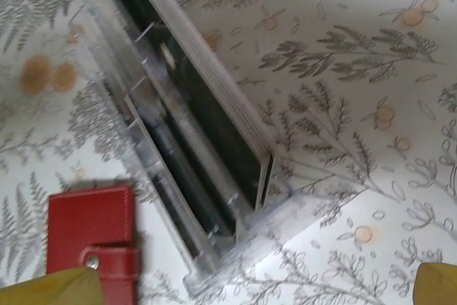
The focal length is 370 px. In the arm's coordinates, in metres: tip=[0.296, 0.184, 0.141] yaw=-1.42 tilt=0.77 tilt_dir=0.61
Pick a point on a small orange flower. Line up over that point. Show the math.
Small orange flower: at (35, 77)
Spot straight below the gripper: (343, 251)
Offset right in the picture ~ -0.268 m
Offset up in the picture ~ 0.153 m
Picture right, in the arm's axes = (cos(yaw), sin(yaw)) = (cos(-1.42), sin(-1.42)) = (0.150, -0.989)
Picture up, in the arm's axes = (-sin(yaw), cos(yaw)) = (0.989, 0.150)
Move = offset right * picture right + offset up * picture up = -0.268 * (0.150, -0.989) + 0.153 * (0.989, 0.150) = (0.111, 0.288) m
Goal = tip + move = (0.296, 0.184) + (0.111, 0.288) = (0.407, 0.472) m
Length of the move = sqrt(0.111**2 + 0.288**2) = 0.309 m
Lined up before moving (within 0.02 m)? 0.309 >= 0.02, so no
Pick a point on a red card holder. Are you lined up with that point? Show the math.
Red card holder: at (91, 222)
Spot straight below the gripper: (343, 251)
Offset right in the picture ~ -0.173 m
Offset up in the picture ~ 0.020 m
Picture right, in the arm's axes = (cos(yaw), sin(yaw)) = (cos(-1.42), sin(-1.42)) = (0.150, -0.989)
Picture up, in the arm's axes = (-sin(yaw), cos(yaw)) = (0.989, 0.150)
Move = offset right * picture right + offset up * picture up = -0.173 * (0.150, -0.989) + 0.020 * (0.989, 0.150) = (-0.006, 0.174) m
Goal = tip + move = (0.296, 0.184) + (-0.006, 0.174) = (0.290, 0.358) m
Length of the move = sqrt((-0.006)**2 + 0.174**2) = 0.174 m
Lined up (within 0.02 m)? 0.174 >= 0.02, so no
